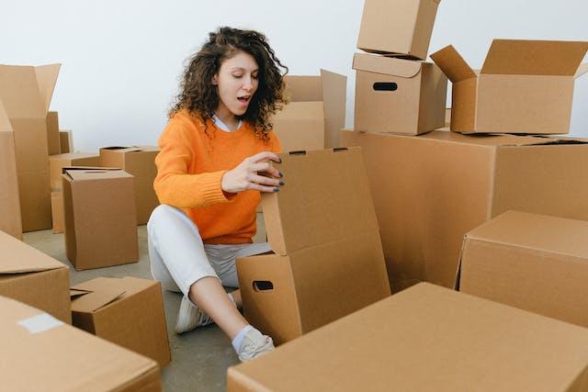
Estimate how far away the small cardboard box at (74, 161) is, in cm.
222.5
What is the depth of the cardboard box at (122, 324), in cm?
103.0
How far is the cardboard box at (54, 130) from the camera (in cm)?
233.8
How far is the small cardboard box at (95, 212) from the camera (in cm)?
166.7
